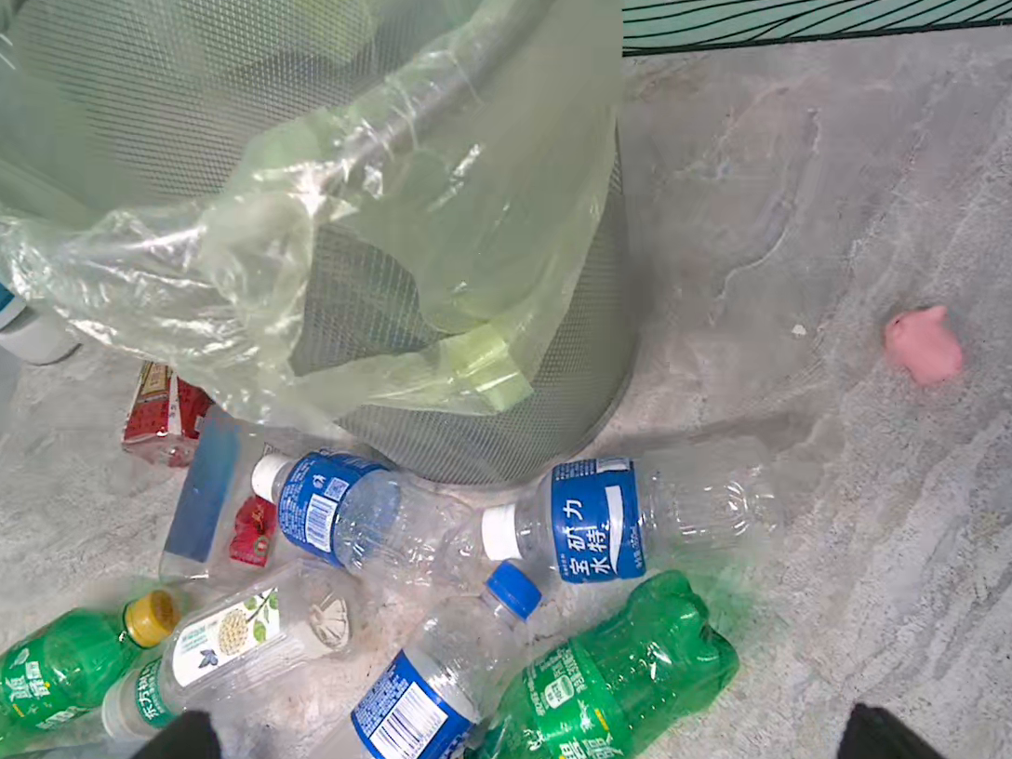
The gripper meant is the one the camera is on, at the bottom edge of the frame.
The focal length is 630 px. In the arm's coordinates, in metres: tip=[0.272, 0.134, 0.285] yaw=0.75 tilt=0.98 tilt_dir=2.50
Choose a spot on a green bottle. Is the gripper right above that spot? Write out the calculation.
Green bottle: pixel (647, 668)
Going straight down, the gripper lands at: (652, 743)
Gap right in the image ≈ 0.002 m
Gap up in the image ≈ 0.030 m
Image right, in the arm's axes = (cos(yaw), sin(yaw)) = (cos(0.75), sin(0.75)) = (0.732, 0.682)
Image up, in the arm's axes = (-sin(yaw), cos(yaw)) = (-0.682, 0.732)
Move = gap right * image right + gap up * image up = 0.002 * (0.732, 0.682) + 0.030 * (-0.682, 0.732) = (-0.019, 0.023) m
Goal = tip + move = (0.272, 0.134) + (-0.019, 0.023) = (0.253, 0.157) m
Length of the move = sqrt((-0.019)^2 + 0.023^2) = 0.030 m
Lined up (within 0.02 m)? 0.030 >= 0.02, so no
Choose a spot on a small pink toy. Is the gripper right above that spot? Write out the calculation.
Small pink toy: pixel (921, 342)
Going straight down, the gripper lands at: (652, 743)
Gap right in the image ≈ 0.169 m
Gap up in the image ≈ 0.189 m
Image right, in the arm's axes = (cos(yaw), sin(yaw)) = (cos(0.75), sin(0.75)) = (0.732, 0.682)
Image up, in the arm's axes = (-sin(yaw), cos(yaw)) = (-0.682, 0.732)
Move = gap right * image right + gap up * image up = 0.169 * (0.732, 0.682) + 0.189 * (-0.682, 0.732) = (-0.005, 0.254) m
Goal = tip + move = (0.272, 0.134) + (-0.005, 0.254) = (0.267, 0.388) m
Length of the move = sqrt((-0.005)^2 + 0.254^2) = 0.254 m
Lined up (within 0.02 m)? 0.254 >= 0.02, so no
